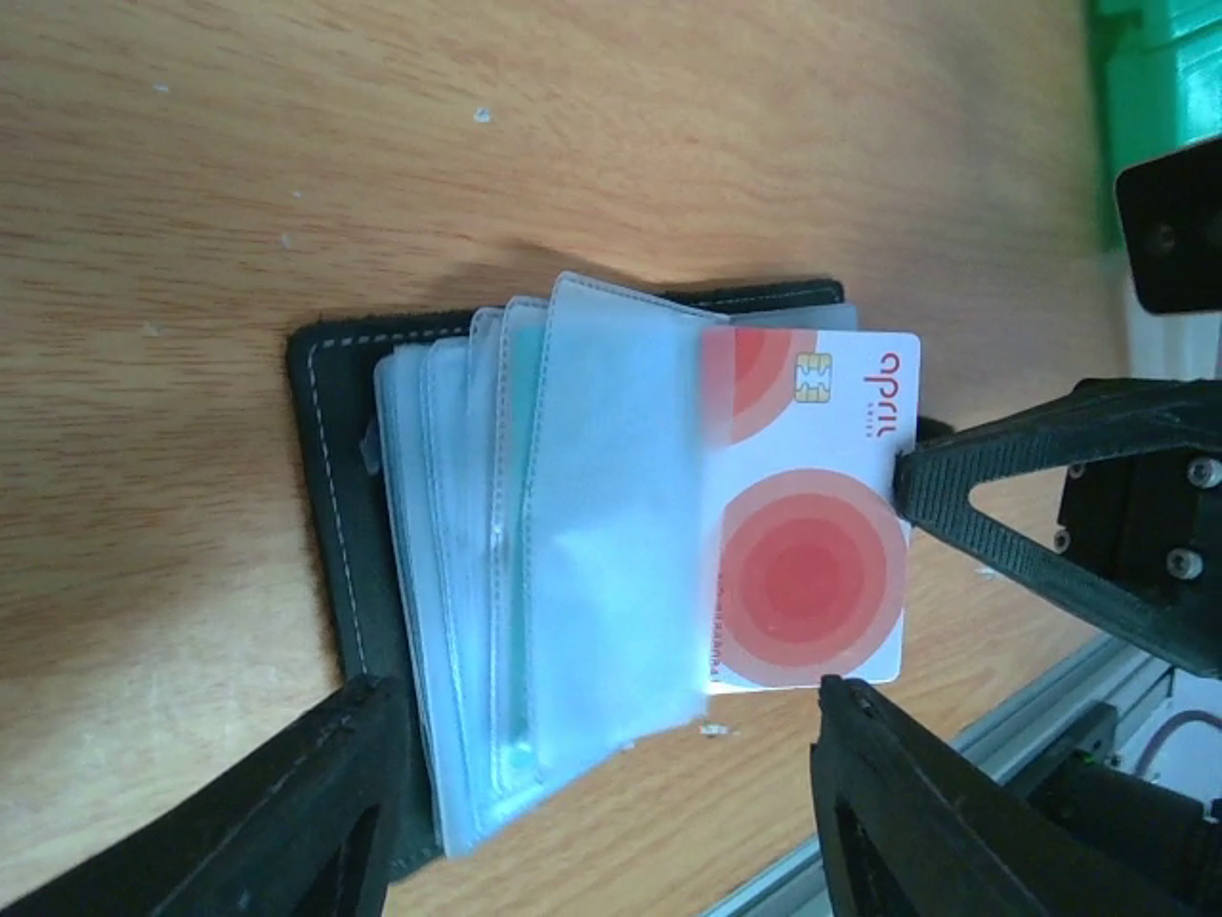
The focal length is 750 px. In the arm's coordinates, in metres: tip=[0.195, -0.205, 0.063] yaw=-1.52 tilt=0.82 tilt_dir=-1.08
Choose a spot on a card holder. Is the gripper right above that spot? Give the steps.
Card holder: at (333, 358)
Where the gripper would land: (427, 621)
Error right in the picture ≈ -0.012 m
Error up in the picture ≈ 0.045 m
Picture right, in the arm's axes = (cos(yaw), sin(yaw)) = (cos(-1.52), sin(-1.52)) = (0.051, -0.999)
Picture up, in the arm's axes = (-sin(yaw), cos(yaw)) = (0.999, 0.051)
Move = error right × picture right + error up × picture up = -0.012 × (0.051, -0.999) + 0.045 × (0.999, 0.051) = (0.044, 0.014) m
Target = tip + move = (0.195, -0.205) + (0.044, 0.014) = (0.239, -0.191) m
Distance to move = √(0.044² + 0.014²) = 0.046 m
Lined up (within 0.02 m)? 0.046 ≥ 0.02, so no
